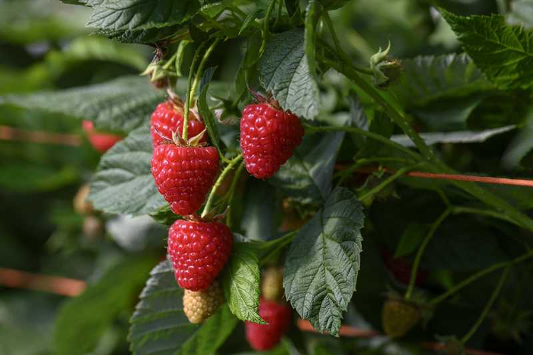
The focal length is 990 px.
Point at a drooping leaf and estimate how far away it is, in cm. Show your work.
Position in the image: (326, 262)
Opposite edges: (314, 326), (343, 189)
Apparent size = √((343 - 314)² + (326 - 189)²) = 140 px
Actual size ≈ 4.8 cm
Distance = focal length · actual size / apparent size = 990 · 4.8 / 140 = 33.9 cm
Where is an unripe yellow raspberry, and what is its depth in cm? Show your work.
Position in the image: (202, 303)
Opposite edges: (185, 315), (221, 289)
Apparent size = √((221 - 185)² + (315 - 289)²) = 44 px
Actual size ≈ 1.6 cm
Distance = focal length · actual size / apparent size = 990 · 1.6 / 44 = 36.0 cm
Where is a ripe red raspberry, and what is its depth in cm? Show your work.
Position in the image: (268, 138)
Opposite edges: (260, 178), (274, 107)
Apparent size = √((274 - 260)² + (178 - 107)²) = 72 px
Actual size ≈ 2.4 cm
Distance = focal length · actual size / apparent size = 990 · 2.4 / 72 = 33.0 cm
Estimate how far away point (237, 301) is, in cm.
33.6
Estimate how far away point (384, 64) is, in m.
0.333
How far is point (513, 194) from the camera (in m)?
0.374
